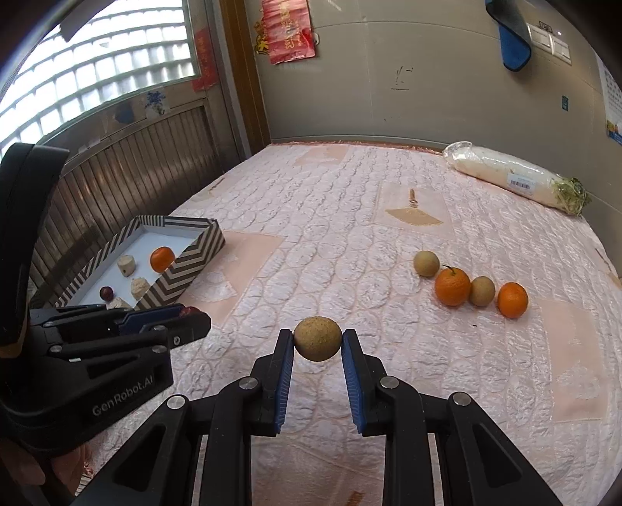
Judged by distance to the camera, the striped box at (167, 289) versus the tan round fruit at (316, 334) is farther.
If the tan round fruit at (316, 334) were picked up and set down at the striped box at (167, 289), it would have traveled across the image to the left.
